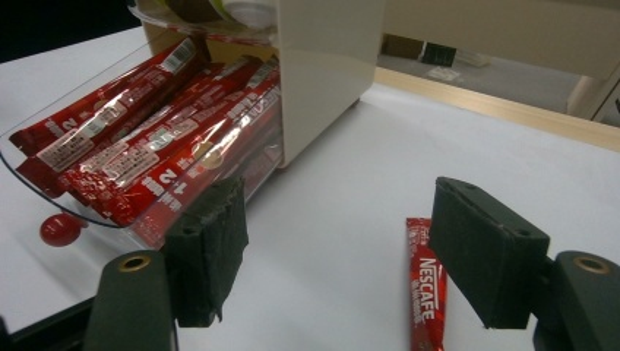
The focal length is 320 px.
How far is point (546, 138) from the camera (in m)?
0.297
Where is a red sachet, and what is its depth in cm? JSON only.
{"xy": [427, 272], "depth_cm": 16.9}
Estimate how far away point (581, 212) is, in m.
0.226
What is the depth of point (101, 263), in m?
0.188
